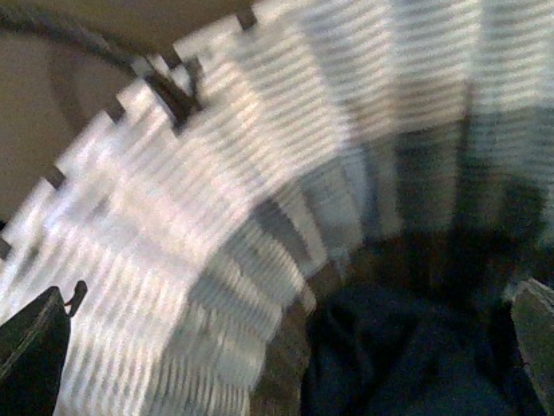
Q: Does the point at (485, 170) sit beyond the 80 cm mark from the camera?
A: No
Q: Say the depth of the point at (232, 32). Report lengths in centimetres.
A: It's roughly 23 cm from the lens.
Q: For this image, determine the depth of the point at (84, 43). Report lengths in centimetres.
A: Close to 20 cm.
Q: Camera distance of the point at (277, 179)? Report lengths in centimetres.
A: 31 cm.
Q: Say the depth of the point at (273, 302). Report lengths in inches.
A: 15 in from the camera.
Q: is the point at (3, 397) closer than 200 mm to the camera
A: Yes
